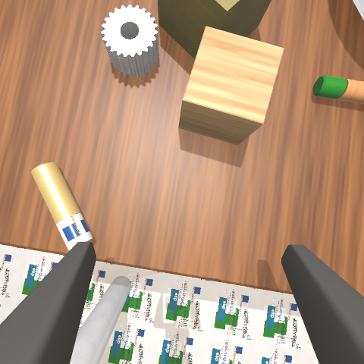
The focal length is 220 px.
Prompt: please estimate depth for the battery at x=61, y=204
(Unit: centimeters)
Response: Approximately 11.9 cm

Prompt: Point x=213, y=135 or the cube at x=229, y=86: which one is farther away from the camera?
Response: Point x=213, y=135

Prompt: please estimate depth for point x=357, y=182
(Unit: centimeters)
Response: Approximately 14.6 cm

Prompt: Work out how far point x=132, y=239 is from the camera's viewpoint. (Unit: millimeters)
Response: Approximately 133 mm

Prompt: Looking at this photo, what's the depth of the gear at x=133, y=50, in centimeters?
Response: Approximately 12.3 cm

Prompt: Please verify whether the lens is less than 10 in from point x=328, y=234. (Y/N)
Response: Y

